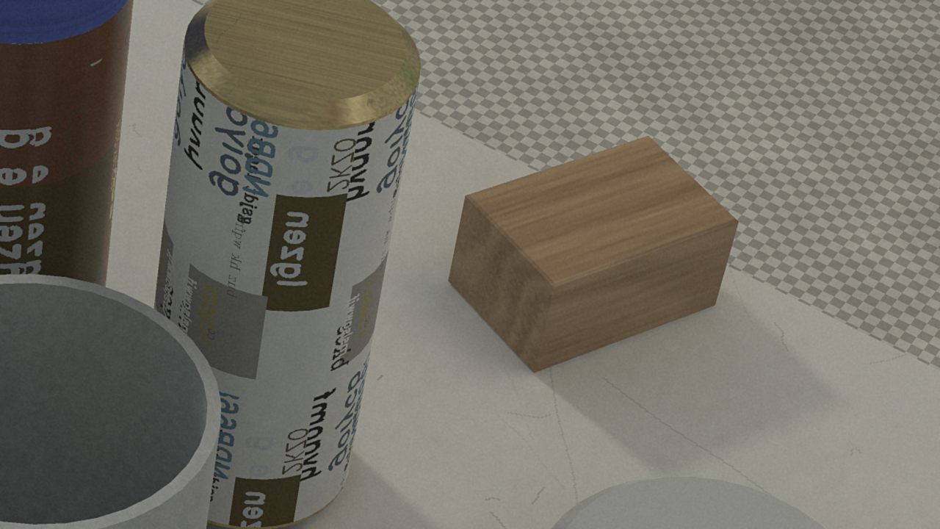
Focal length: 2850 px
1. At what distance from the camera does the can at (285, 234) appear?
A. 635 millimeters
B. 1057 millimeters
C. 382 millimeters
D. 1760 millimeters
A.
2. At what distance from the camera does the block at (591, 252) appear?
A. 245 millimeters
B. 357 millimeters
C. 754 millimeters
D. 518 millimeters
C.
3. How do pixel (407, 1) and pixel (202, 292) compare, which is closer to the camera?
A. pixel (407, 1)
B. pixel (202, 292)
B.
